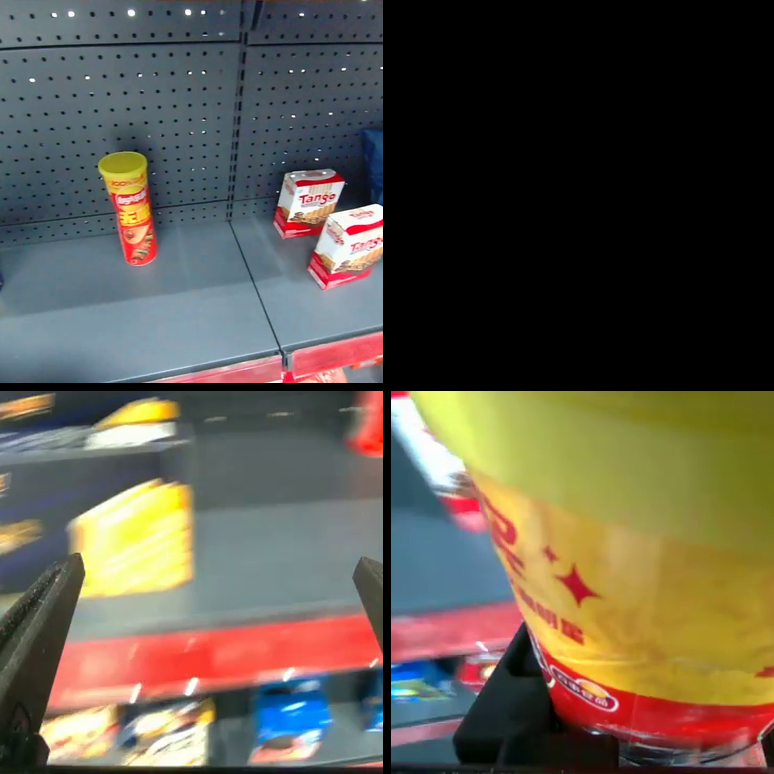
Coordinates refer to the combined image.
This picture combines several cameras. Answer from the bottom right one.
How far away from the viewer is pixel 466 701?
2.201ft

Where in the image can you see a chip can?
(696,582)

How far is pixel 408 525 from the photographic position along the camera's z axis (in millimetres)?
395

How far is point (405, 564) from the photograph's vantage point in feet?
1.192

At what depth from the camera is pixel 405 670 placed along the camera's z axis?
0.590m
